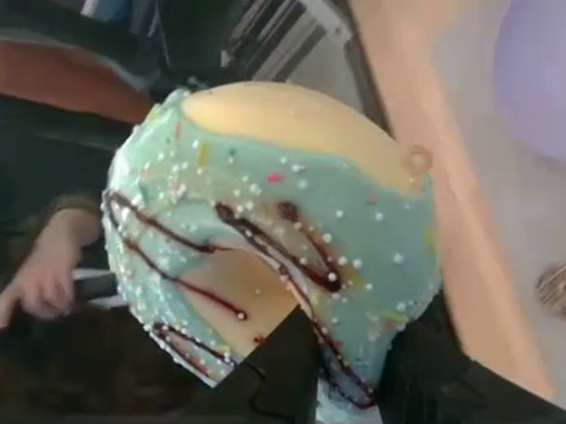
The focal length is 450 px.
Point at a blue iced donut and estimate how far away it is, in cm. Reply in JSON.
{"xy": [269, 199], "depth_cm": 7.4}
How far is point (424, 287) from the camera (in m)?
0.082
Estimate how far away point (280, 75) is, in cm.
70.1
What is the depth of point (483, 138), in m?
0.429
